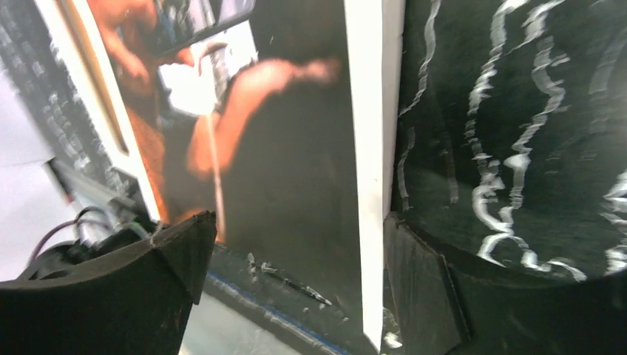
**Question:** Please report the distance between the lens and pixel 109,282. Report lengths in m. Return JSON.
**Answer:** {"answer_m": 0.072}

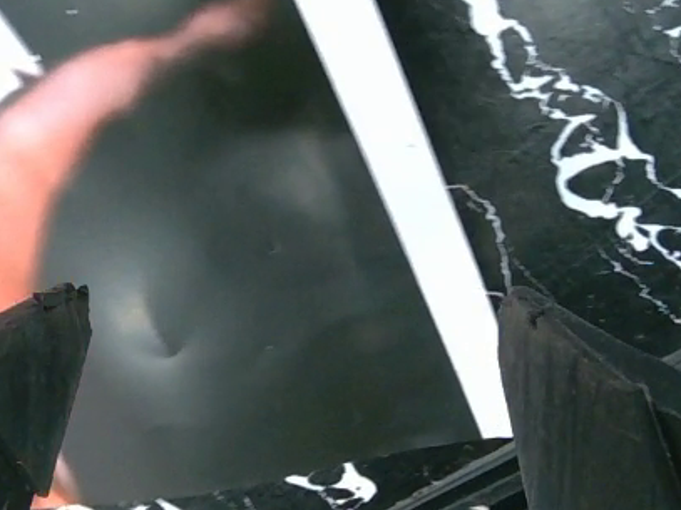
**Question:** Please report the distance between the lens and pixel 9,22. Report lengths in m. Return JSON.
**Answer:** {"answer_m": 0.175}

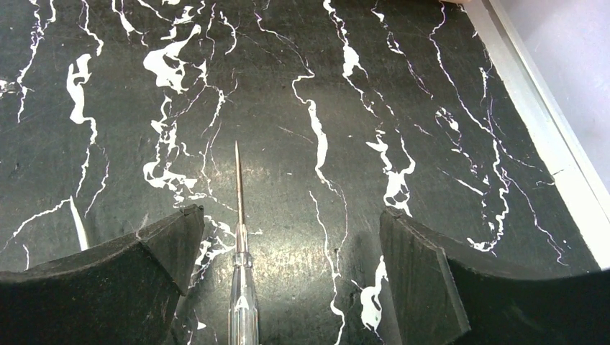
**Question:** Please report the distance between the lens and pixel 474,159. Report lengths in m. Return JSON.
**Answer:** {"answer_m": 0.202}

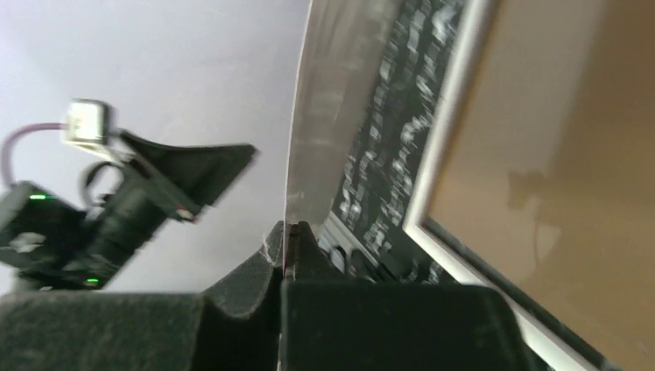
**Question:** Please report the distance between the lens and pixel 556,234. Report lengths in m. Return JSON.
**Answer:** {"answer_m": 0.350}

